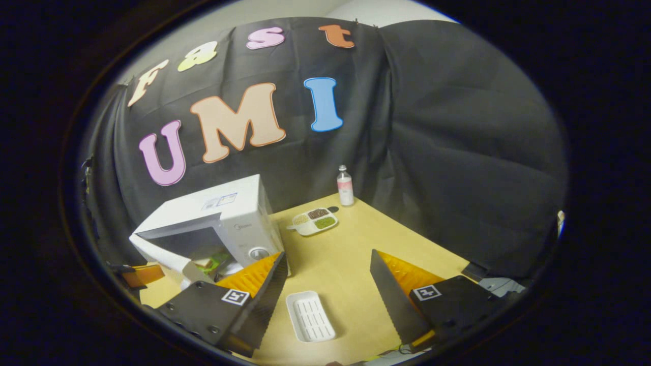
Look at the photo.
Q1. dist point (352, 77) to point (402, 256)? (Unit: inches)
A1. 35.0 inches

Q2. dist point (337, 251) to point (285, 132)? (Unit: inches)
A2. 21.6 inches

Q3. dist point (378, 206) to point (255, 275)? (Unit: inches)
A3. 38.3 inches

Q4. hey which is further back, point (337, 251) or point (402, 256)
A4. point (337, 251)

